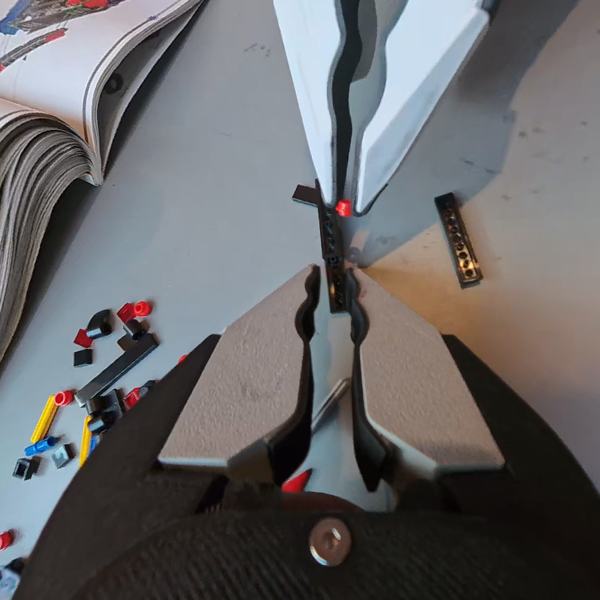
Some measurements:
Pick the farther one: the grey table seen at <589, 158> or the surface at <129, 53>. Farther: the surface at <129, 53>
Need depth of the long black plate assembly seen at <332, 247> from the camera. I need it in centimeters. The depth is 15.3 centimeters.
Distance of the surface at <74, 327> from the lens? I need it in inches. The depth is 7.7 inches.
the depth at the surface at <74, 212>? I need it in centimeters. Approximately 21.4 centimeters.
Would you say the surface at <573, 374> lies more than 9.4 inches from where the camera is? Nope
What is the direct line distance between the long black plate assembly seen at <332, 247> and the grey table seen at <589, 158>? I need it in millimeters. ~114 millimeters
